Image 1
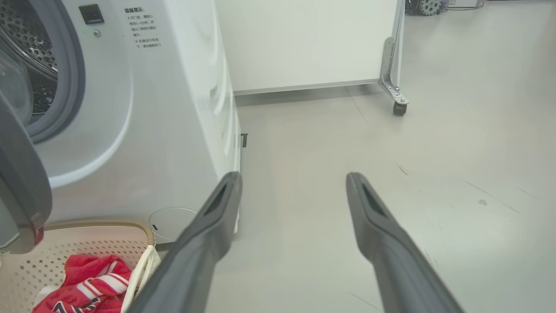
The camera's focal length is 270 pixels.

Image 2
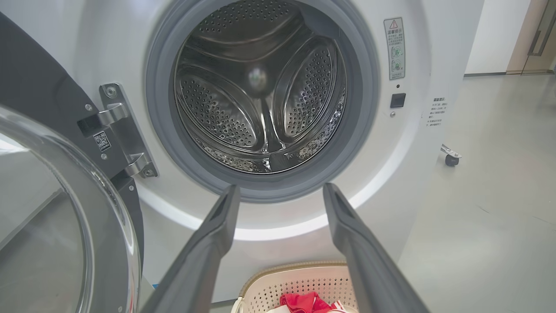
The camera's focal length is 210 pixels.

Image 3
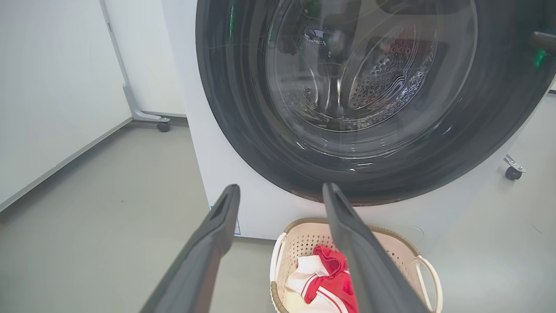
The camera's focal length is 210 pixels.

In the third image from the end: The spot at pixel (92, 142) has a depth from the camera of 16.5 inches.
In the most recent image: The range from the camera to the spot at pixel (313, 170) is 15.8 inches.
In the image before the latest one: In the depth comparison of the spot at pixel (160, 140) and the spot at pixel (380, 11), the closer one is the spot at pixel (380, 11).
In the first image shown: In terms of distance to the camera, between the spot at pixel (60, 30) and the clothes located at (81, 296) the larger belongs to the clothes located at (81, 296).
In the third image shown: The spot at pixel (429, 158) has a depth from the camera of 14.0 inches.
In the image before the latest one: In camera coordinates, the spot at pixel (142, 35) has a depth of 9.8 inches.
